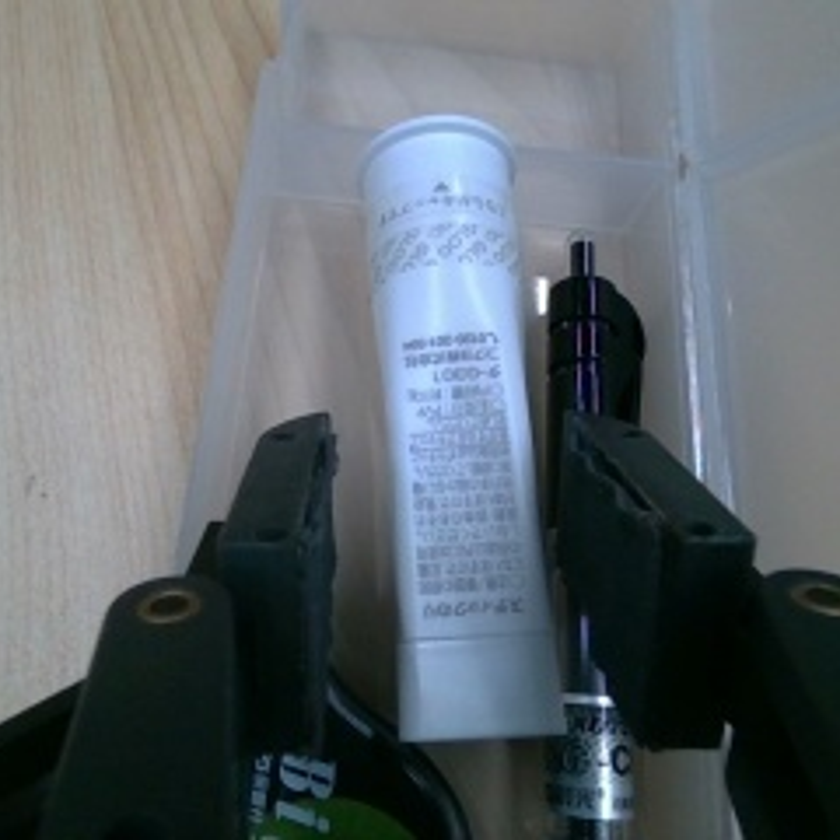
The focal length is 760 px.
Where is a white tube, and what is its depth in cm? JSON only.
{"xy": [481, 673], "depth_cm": 9.2}
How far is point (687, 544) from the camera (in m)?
0.07
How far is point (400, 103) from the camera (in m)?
0.15
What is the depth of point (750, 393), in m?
0.14
